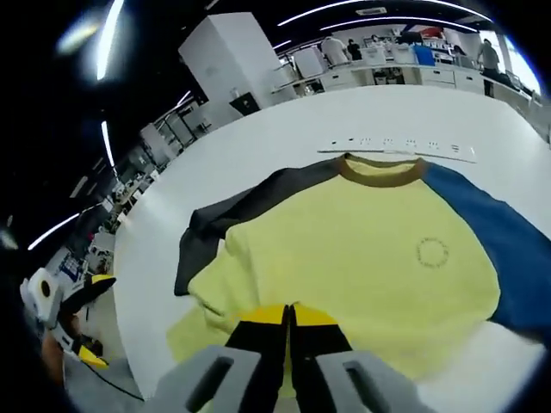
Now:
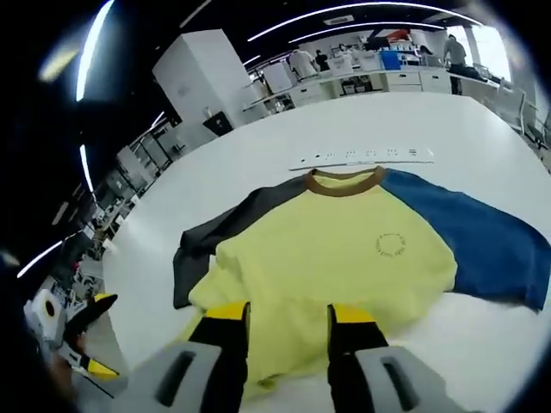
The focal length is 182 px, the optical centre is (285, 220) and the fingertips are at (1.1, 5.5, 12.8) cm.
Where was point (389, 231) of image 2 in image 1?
[431, 235]
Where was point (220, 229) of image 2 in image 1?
[234, 211]
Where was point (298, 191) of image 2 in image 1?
[327, 175]
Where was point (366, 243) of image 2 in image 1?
[403, 247]
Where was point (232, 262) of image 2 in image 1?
[243, 250]
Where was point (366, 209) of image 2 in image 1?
[405, 206]
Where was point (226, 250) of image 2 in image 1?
[238, 236]
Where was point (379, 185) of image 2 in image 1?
[421, 179]
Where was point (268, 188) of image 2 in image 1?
[293, 169]
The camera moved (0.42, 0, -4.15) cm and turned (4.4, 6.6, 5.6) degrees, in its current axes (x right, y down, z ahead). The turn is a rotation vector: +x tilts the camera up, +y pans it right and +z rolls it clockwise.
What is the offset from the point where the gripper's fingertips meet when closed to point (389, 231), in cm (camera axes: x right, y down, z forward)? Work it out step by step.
Match in image 1: (431, 235)
Lens distortion: too large to triangulate
Depth by eye ≈ 19.1 cm
Right of the camera ≈ 12.4 cm
Down from the camera ≈ 1.3 cm
Offset = (right, down, depth) - fingertips = (12.4, 1.3, 19.1) - (1.1, 5.5, 12.8) = (11.3, -4.2, 6.3) cm
Between the fingers? no
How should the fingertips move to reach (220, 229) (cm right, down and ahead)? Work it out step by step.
Match in image 1: (234, 211)
Lens distortion: small
Corrected for the turn = (234, 211) rotated by (-4.4, -6.6, -5.6) degrees = (211, 231)
Parallax in x = 211 - 220 = -9 px, too small to triangulate
Depth by eye ≈ 31.2 cm
Right of the camera ≈ -11.7 cm
Down from the camera ≈ 1.6 cm
Offset = (right, down, depth) - fingertips = (-11.7, 1.6, 31.2) - (1.1, 5.5, 12.8) = (-12.8, -3.9, 18.4) cm
Between the fingers? no
